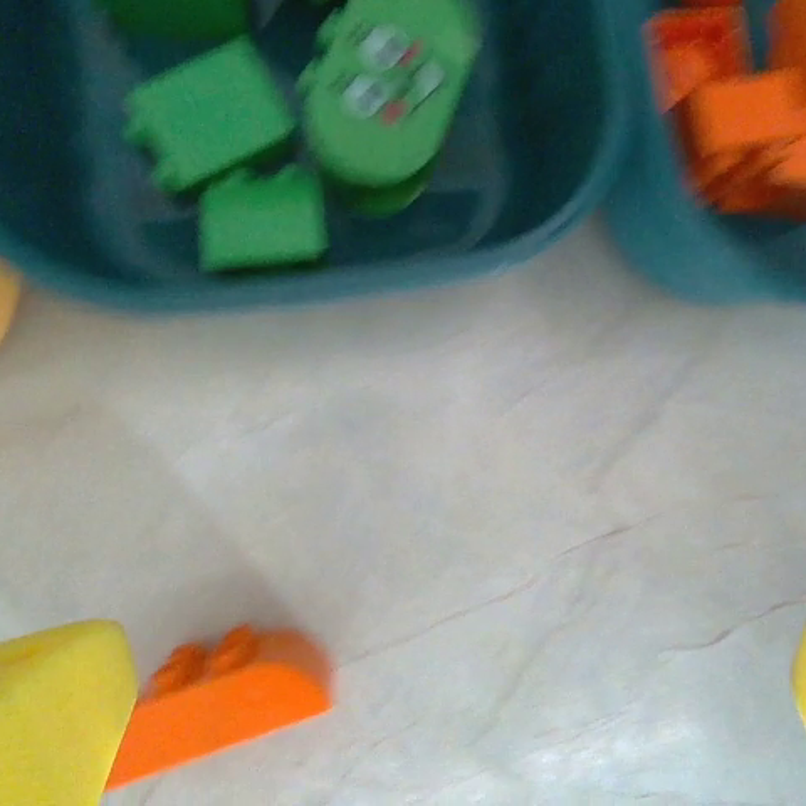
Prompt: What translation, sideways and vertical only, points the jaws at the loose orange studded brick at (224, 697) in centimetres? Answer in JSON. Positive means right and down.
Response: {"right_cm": -6.3, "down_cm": 7.4}

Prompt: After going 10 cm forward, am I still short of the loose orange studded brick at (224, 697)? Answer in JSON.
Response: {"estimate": false}

